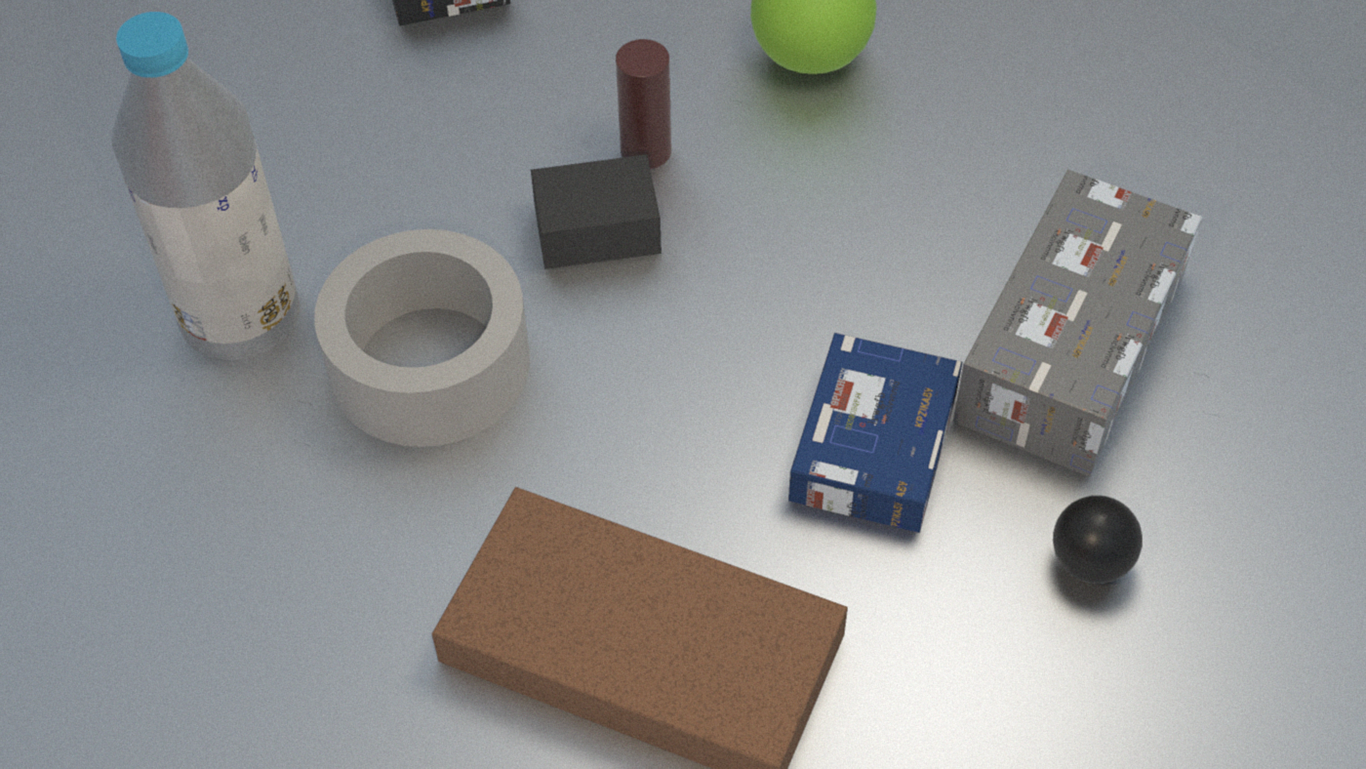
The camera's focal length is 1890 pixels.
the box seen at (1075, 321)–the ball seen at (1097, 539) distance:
12 centimetres
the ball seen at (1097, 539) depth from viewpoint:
89 centimetres
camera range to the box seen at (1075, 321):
96 centimetres
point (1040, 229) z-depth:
99 centimetres
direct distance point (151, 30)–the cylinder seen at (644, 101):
29 centimetres
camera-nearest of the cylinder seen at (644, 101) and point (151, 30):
point (151, 30)
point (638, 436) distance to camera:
98 centimetres
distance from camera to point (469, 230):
106 centimetres
